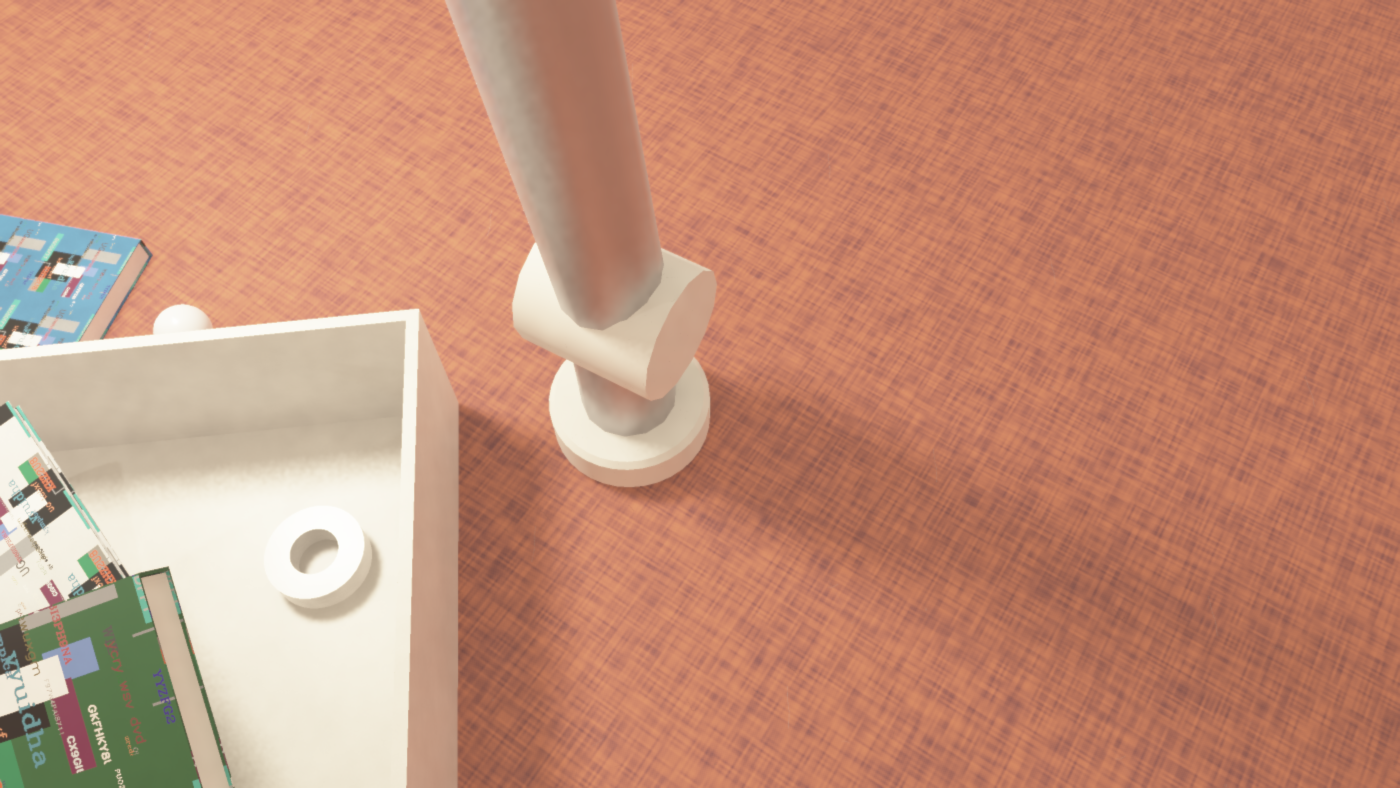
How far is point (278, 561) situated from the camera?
0.69 meters

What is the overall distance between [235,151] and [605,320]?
19.17 inches

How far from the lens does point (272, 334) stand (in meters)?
0.67

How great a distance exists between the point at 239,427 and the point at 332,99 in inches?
13.02

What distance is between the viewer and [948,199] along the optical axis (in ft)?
2.84

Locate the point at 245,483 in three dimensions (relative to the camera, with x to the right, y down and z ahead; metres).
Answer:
(-0.316, 0.062, 0.743)

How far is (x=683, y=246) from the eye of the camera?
84.6 centimetres

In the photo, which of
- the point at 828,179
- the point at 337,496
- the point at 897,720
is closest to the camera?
the point at 897,720

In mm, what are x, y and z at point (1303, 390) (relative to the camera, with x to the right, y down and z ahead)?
(436, -3, 772)

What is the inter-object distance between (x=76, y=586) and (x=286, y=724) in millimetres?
156

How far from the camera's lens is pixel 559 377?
0.75 meters

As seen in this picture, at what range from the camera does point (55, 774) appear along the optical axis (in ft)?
1.68

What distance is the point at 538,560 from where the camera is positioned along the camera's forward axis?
2.345ft

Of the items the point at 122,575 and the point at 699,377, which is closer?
the point at 122,575

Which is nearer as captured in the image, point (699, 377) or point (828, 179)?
point (699, 377)

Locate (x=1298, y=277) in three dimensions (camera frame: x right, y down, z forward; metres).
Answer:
(0.461, -0.090, 0.822)

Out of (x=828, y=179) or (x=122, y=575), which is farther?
(x=828, y=179)

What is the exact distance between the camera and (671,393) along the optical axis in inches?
28.11

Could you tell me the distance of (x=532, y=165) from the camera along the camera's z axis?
1.547 ft

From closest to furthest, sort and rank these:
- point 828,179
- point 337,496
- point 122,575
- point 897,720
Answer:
1. point 122,575
2. point 897,720
3. point 337,496
4. point 828,179

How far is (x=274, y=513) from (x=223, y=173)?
0.33 m

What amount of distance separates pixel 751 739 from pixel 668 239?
0.39 metres

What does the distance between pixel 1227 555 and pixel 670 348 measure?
401 mm
